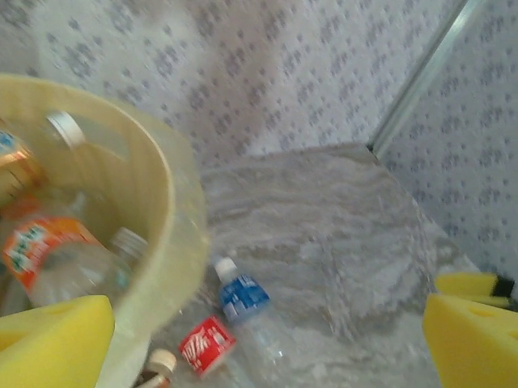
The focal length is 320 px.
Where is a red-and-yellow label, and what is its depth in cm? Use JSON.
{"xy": [29, 244], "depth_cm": 22.0}
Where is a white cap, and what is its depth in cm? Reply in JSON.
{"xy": [63, 123], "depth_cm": 28.0}
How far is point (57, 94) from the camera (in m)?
0.28
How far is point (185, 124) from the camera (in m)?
0.59
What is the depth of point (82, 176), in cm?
33.2
